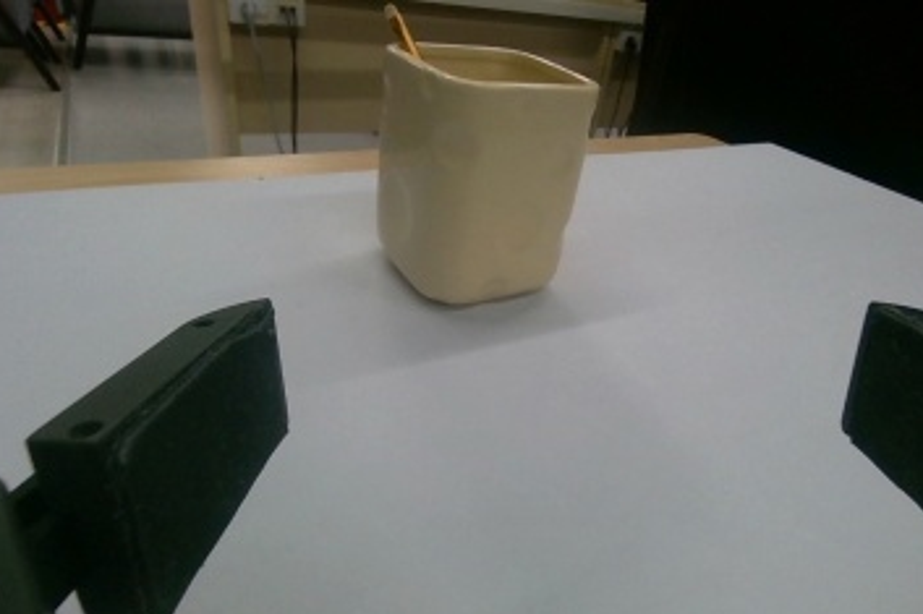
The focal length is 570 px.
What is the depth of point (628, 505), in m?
0.20
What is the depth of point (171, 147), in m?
2.21
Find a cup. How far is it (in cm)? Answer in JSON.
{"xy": [485, 171], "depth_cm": 24.3}
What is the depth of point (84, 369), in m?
0.22
